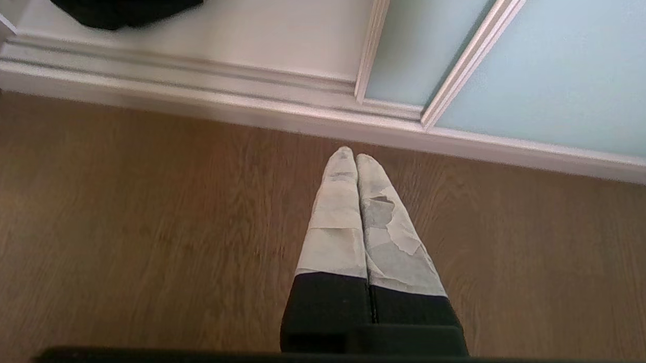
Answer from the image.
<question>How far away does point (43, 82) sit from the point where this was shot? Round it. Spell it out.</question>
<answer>Sixty-eight centimetres.</answer>
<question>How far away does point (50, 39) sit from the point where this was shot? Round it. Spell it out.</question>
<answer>Sixty-eight centimetres.</answer>
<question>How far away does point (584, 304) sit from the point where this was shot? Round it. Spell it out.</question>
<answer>Sixty-five centimetres.</answer>
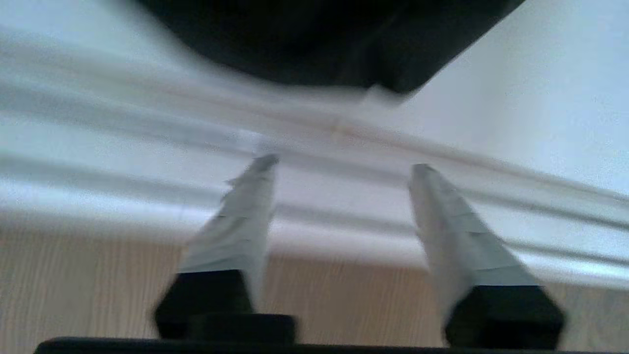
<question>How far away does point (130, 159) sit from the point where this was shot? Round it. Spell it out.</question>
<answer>Twenty-one centimetres.</answer>
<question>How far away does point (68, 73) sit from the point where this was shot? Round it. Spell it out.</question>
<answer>Nineteen centimetres.</answer>
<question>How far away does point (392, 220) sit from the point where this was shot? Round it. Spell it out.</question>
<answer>Twenty-seven centimetres.</answer>
